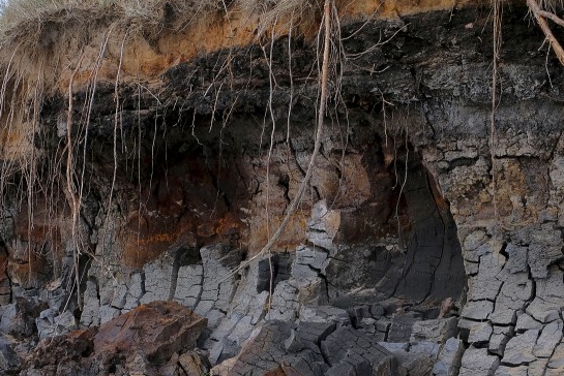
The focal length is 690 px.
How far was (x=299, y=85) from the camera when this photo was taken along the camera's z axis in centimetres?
364

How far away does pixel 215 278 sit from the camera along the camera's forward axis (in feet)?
14.2

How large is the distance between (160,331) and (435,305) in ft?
4.99

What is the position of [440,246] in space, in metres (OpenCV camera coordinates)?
(0.86, 0.32, 3.70)

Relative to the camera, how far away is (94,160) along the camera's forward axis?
4698 mm

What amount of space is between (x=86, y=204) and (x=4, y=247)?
37.4 inches

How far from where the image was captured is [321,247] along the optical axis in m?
3.86

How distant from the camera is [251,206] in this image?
4401mm

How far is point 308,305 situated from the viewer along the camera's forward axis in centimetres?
371

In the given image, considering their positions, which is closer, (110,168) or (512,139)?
(512,139)

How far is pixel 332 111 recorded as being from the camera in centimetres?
362

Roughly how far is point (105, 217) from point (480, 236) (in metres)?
2.75

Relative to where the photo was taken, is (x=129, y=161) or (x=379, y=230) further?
(x=129, y=161)

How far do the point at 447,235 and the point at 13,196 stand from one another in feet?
11.0

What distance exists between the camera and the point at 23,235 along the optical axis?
5.38 m

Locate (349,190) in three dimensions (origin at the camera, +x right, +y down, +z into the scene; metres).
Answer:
(0.38, 0.02, 3.84)

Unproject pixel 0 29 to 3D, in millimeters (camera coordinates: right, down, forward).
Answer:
(-1814, -1020, 4696)

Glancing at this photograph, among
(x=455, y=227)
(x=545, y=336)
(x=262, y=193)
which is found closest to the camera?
(x=545, y=336)

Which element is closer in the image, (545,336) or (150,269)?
(545,336)

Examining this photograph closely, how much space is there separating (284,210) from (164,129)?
87 cm

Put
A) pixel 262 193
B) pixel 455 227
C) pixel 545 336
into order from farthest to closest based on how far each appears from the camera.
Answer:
pixel 262 193 > pixel 455 227 > pixel 545 336

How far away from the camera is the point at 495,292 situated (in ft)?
10.2

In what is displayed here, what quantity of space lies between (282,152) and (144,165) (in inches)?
43.5
